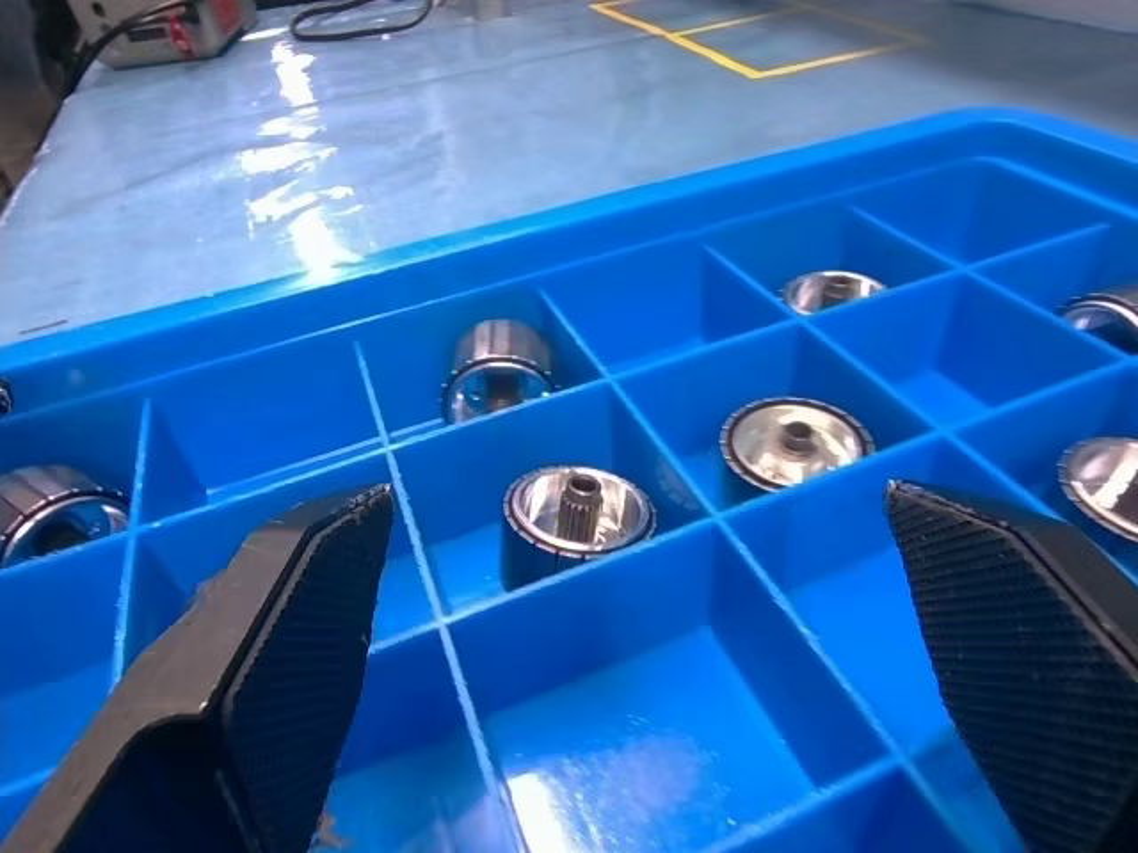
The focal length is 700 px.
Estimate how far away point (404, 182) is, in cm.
38.5
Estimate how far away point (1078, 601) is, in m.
0.067
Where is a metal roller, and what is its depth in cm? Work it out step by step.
Pixel: (504, 363)
Endpoints: (448, 379), (549, 348)
Apparent span = sqrt((549 - 448)^2 + (379 - 348)^2) = 106 px
Real span: about 2.8 cm
Depth = focal length * real span / apparent span = 700 * 2.8 / 106 = 18.5 cm
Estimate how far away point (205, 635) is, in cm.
6.5
